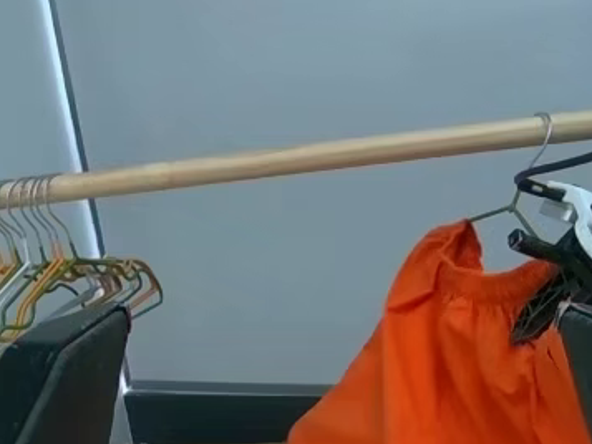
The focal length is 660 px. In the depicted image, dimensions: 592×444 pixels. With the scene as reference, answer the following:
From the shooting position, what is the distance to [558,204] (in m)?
0.48

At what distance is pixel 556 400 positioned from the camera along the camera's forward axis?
18.62 inches

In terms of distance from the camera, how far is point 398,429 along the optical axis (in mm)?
562

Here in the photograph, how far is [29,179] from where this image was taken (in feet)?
2.25

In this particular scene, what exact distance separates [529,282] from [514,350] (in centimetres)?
5.5

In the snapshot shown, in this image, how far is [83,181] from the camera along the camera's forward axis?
0.67m

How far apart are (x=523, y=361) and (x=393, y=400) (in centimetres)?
12.4

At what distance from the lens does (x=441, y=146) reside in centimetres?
59.2

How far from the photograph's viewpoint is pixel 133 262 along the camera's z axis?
0.80 metres

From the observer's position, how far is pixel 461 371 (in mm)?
555

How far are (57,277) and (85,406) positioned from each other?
0.66 meters

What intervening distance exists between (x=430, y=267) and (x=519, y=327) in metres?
0.10

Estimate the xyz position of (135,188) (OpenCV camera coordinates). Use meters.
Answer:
(-0.165, -0.034, 0.679)

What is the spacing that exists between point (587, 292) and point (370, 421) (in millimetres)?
250

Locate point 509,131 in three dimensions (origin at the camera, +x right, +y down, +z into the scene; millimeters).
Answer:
(179, -75, 568)

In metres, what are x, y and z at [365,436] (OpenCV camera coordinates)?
(0.066, 0.204, 0.609)

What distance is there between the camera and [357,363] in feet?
2.18

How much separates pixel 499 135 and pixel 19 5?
3.429 feet
